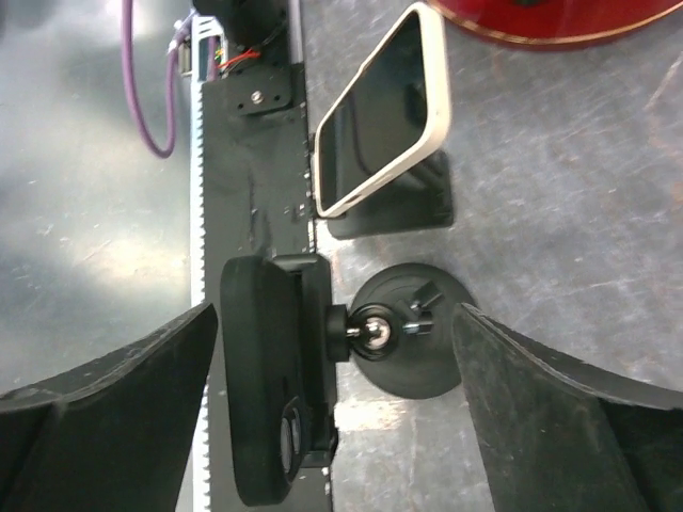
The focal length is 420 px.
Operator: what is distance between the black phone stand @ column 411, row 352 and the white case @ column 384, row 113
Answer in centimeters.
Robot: 19.9 centimeters
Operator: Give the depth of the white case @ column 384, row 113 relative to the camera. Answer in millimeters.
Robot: 229 millimeters
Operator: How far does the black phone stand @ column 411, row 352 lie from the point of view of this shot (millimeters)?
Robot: 345 millimeters
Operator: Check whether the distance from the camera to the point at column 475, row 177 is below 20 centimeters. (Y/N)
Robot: N
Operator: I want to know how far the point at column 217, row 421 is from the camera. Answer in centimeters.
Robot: 38.3 centimeters
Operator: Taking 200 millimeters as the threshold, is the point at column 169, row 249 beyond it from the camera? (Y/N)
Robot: Y
